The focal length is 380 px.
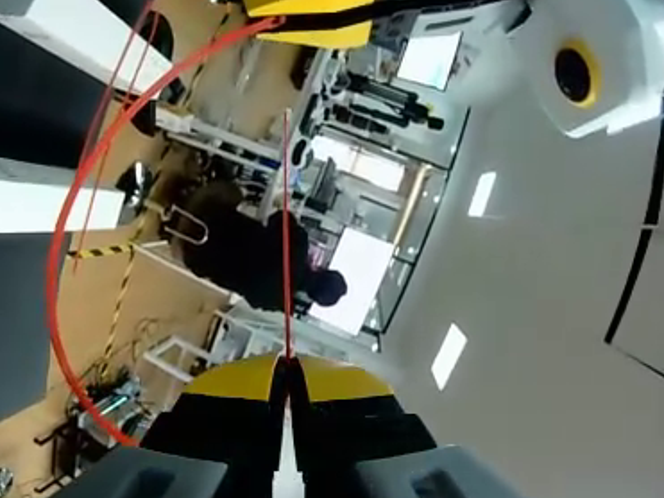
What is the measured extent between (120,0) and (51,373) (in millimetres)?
2115

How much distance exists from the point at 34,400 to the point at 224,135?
67.78 inches

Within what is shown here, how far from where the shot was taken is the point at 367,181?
6.308 metres

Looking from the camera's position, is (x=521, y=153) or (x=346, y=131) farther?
(x=346, y=131)

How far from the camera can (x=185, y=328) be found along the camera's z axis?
3665 mm

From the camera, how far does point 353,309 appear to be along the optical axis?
2.326 m

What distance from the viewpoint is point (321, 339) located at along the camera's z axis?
16.651ft

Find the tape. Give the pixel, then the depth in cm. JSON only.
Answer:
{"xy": [101, 251], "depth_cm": 180.8}

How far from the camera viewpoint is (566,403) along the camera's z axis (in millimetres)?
1675

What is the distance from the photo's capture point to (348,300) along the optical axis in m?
2.334

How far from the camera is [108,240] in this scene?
6.061 ft

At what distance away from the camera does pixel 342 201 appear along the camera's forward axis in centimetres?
368.6

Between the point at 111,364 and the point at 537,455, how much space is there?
2861 mm

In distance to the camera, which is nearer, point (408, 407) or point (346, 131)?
point (408, 407)

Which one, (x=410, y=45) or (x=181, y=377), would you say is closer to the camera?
(x=410, y=45)

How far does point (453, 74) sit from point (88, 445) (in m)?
5.816

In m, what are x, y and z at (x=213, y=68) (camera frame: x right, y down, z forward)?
(-0.750, -1.148, 2.143)

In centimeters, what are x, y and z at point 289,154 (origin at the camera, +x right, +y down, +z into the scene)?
(-22.4, -49.2, 193.2)
